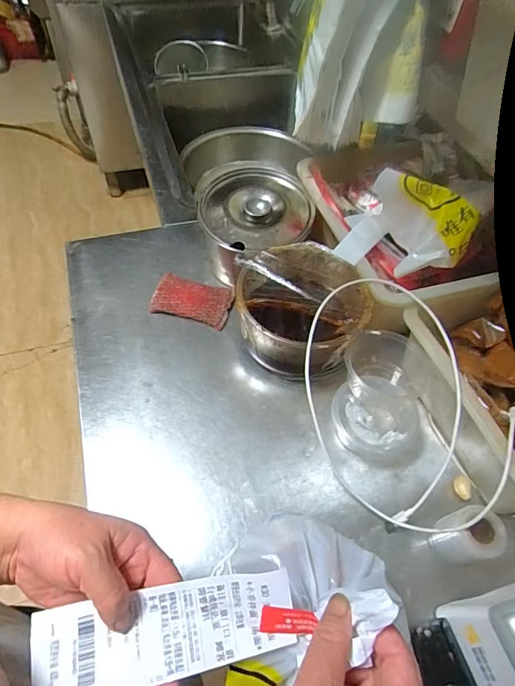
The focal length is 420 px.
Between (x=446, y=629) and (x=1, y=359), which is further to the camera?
(x=1, y=359)

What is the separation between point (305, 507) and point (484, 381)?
0.258 m

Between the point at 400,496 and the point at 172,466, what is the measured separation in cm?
27.5

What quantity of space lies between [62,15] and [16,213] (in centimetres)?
82.5

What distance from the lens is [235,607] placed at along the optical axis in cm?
29.1

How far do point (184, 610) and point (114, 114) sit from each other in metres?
1.905

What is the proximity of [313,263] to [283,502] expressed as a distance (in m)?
0.320

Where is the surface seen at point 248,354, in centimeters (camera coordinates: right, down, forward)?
(-1.2, 1.6, 60.4)

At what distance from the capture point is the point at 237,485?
0.501 meters

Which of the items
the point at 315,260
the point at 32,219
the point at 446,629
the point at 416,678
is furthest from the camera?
the point at 32,219

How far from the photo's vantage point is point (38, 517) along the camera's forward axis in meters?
0.289

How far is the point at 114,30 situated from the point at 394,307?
1659mm

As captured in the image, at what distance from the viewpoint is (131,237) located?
0.735 m

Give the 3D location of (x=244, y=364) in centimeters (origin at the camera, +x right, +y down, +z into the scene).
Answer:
(-1.8, 3.1, 59.7)

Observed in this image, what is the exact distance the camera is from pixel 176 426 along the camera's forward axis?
0.539m

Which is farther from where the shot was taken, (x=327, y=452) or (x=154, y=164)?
(x=154, y=164)

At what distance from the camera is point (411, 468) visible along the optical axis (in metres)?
0.530

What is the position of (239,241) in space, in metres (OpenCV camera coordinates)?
(-0.027, -0.148, 0.616)

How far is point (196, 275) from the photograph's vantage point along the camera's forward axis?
69.3 cm

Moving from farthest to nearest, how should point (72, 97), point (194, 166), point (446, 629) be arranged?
point (72, 97) > point (194, 166) > point (446, 629)

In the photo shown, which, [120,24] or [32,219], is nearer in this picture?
[120,24]

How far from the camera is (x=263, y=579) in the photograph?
28.7 cm

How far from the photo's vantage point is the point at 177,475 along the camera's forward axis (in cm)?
50.5
